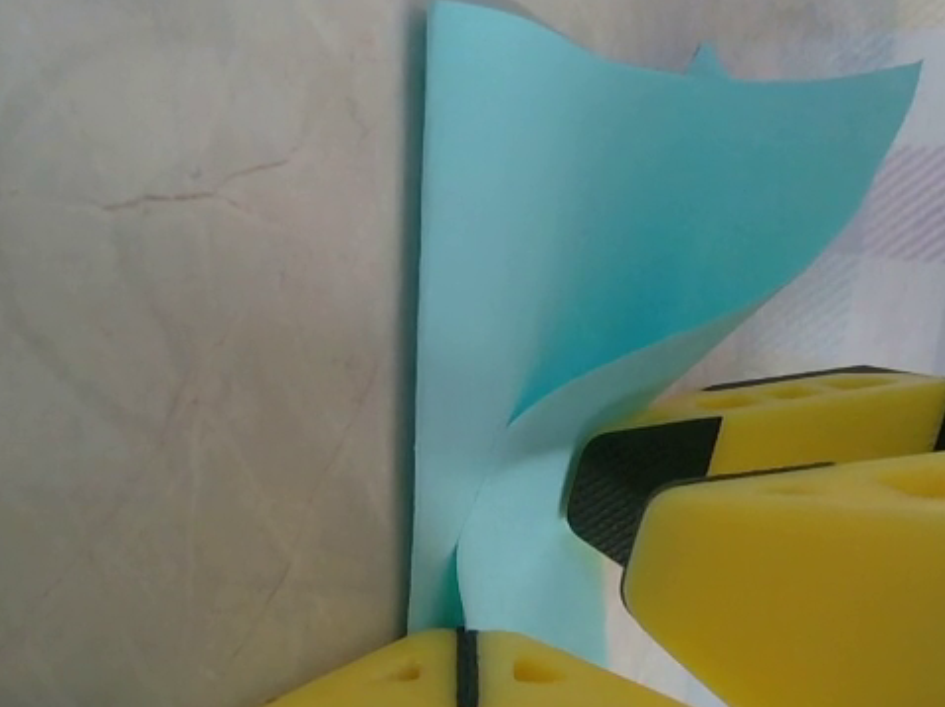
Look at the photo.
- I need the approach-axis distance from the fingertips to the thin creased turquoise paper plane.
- 42mm
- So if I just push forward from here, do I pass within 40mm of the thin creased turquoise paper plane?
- nope
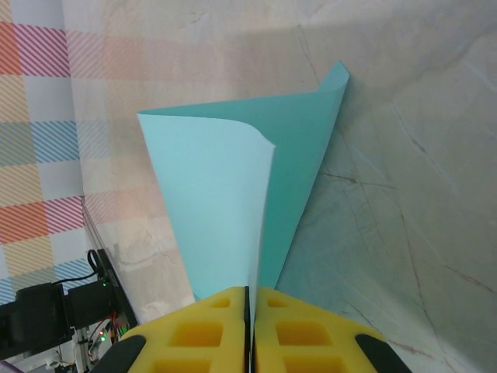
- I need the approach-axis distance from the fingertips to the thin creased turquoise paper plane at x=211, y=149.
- 21mm
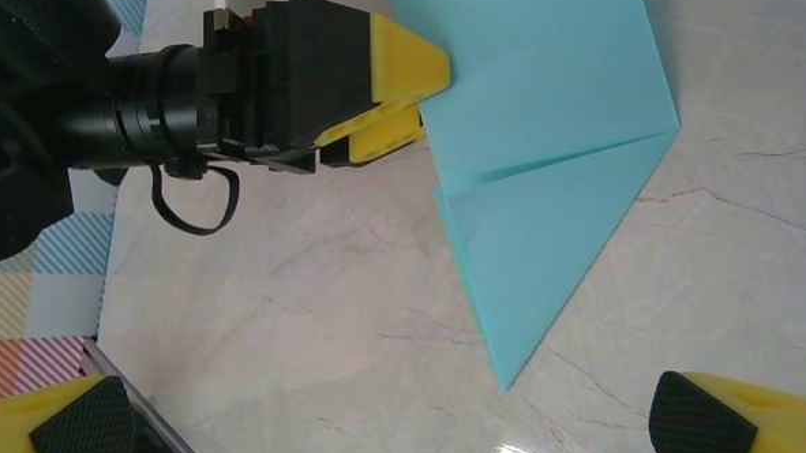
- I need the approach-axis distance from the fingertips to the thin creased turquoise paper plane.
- 134mm
